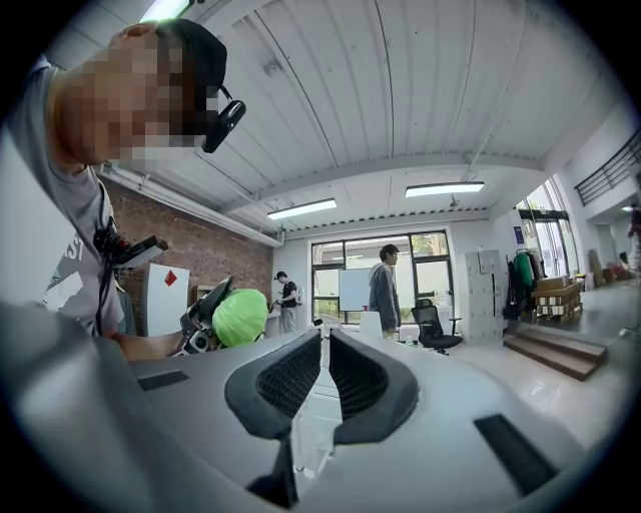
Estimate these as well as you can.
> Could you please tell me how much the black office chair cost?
I can't tell from the photo.
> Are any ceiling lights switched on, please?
Yes, they are.
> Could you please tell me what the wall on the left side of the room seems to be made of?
Brick
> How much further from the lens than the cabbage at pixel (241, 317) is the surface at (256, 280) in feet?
11.1 ft
